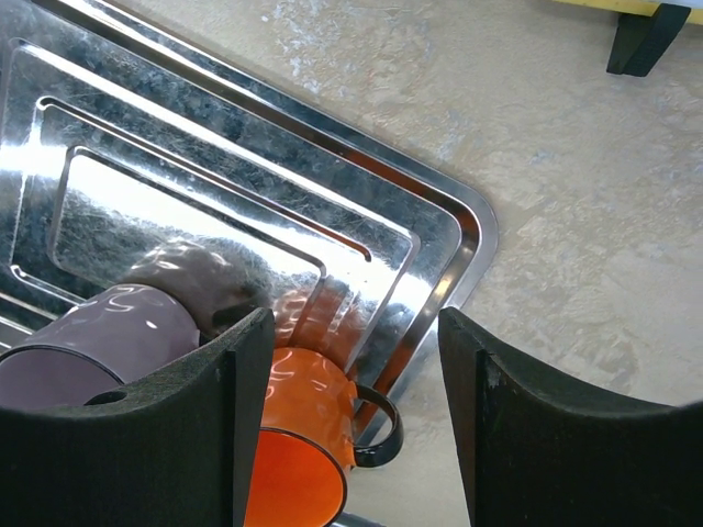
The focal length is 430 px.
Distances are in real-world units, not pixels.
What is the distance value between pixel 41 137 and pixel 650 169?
36.7 centimetres

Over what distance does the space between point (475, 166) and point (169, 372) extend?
21.2cm

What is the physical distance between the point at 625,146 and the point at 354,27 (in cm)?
16.6

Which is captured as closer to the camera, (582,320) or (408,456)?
(582,320)

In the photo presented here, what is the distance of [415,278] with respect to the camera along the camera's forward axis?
0.926ft

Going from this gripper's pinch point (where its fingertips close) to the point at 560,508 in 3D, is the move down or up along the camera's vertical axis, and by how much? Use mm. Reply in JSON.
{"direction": "down", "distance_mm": 21}

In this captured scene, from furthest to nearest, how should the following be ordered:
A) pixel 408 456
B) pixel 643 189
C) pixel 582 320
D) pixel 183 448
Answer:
pixel 408 456
pixel 582 320
pixel 643 189
pixel 183 448

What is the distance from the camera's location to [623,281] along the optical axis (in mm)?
273

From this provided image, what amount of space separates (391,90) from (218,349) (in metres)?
0.189

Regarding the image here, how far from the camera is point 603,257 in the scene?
268mm

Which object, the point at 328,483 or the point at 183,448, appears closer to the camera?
the point at 183,448

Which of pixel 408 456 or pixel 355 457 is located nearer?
pixel 355 457

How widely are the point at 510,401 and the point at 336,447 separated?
182mm

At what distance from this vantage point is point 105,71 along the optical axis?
0.806 ft

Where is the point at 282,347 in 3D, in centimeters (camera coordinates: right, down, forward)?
(-5.3, 5.5, 30.3)

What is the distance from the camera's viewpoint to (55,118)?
258 millimetres

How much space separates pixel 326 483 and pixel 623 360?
216 millimetres

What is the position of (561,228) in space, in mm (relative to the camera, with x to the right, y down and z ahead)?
(125, -25, 263)

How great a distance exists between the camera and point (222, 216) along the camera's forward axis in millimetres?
275

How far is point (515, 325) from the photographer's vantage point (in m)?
0.290

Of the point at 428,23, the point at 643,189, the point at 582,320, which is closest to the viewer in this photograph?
the point at 428,23

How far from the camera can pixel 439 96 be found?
0.787 ft

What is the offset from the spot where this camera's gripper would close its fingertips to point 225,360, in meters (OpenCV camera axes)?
(-0.029, 0.005, -0.052)

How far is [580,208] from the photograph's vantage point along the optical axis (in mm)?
258

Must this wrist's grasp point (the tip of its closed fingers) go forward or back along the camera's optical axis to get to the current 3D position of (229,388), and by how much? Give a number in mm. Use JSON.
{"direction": "back", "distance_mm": 53}

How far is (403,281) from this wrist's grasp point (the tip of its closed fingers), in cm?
13.8

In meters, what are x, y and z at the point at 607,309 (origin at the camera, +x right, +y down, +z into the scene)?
(0.164, 0.026, 0.281)
